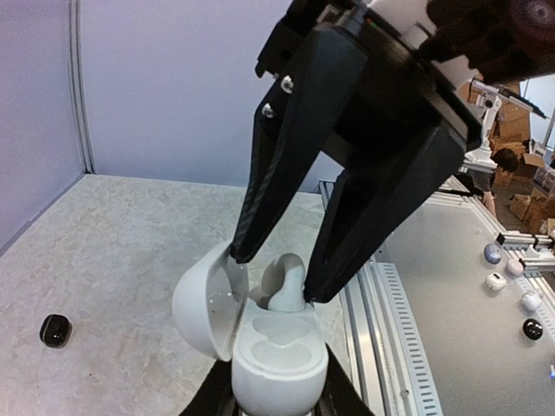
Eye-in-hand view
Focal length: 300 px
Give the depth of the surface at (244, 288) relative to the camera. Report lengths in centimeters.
It's about 9.8 centimeters away.
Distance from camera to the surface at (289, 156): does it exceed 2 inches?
Yep.
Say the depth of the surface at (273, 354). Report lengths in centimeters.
Roughly 6.6 centimeters from the viewpoint.
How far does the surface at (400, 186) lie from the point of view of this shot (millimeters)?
91 millimeters from the camera.
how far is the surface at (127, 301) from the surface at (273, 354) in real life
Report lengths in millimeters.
Around 448 millimeters.
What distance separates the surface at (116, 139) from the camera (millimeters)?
That's 786 millimeters.
